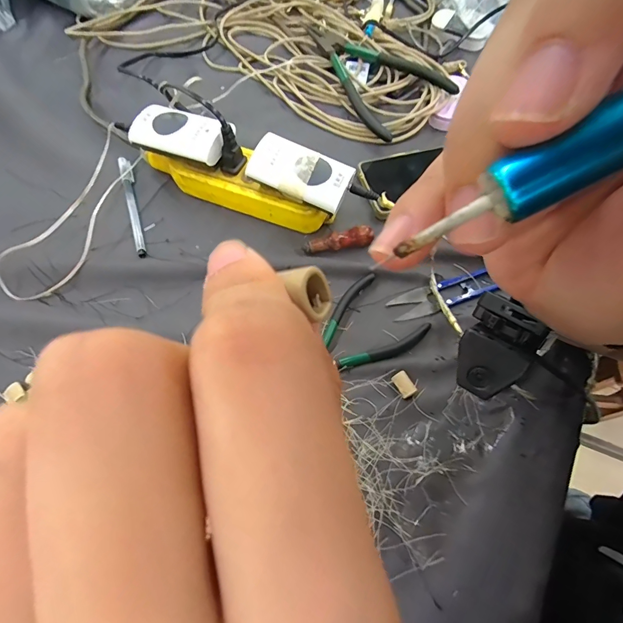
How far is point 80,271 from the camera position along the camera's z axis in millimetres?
363

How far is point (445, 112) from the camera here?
444 millimetres

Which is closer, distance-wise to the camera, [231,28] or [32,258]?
[32,258]

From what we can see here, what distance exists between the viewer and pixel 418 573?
250 mm

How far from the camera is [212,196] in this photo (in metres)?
0.395

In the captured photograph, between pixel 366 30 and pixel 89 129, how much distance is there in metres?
0.361

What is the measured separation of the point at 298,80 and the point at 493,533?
524mm

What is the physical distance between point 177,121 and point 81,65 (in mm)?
215

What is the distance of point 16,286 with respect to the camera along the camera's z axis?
0.359m

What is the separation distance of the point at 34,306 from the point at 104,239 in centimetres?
9.0

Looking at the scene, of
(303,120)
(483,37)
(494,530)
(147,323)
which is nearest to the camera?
(494,530)

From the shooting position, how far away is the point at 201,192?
0.398 meters

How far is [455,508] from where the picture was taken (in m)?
0.268

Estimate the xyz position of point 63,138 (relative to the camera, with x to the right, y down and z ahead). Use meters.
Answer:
(-0.284, -0.198, 0.443)

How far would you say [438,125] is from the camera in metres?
0.453

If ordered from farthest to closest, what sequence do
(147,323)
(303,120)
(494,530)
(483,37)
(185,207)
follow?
1. (483,37)
2. (303,120)
3. (185,207)
4. (147,323)
5. (494,530)

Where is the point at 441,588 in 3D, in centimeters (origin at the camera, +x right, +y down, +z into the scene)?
(8.7, 18.5, 24.6)

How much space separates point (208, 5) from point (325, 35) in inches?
7.58

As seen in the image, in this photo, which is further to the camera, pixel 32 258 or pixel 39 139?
pixel 39 139

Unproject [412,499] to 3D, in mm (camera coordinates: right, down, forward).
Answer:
(73, 137, 271)

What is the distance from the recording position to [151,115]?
383mm

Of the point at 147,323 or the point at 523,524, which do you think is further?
the point at 147,323

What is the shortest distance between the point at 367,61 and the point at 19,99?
431 millimetres
